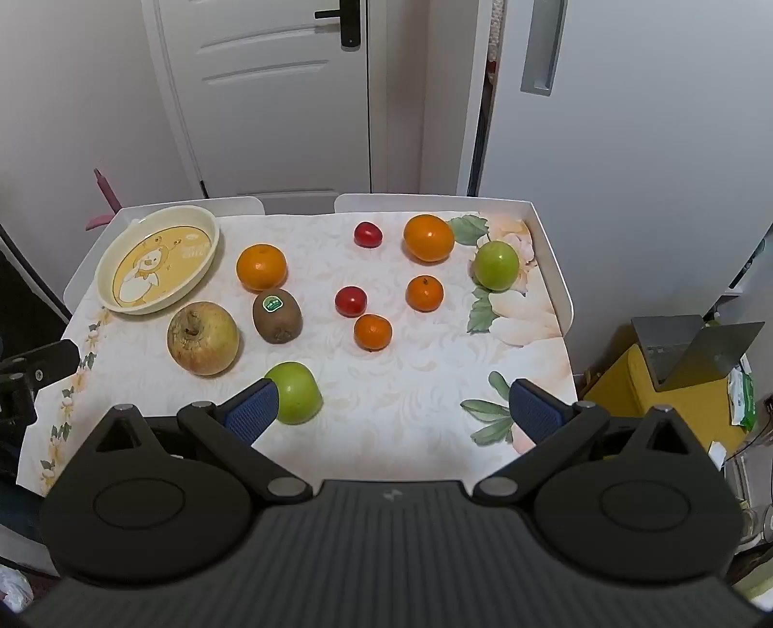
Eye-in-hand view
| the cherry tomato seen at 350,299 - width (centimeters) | 3 |
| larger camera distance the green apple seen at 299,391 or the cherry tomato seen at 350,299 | cherry tomato |
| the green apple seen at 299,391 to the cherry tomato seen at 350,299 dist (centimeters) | 12 |
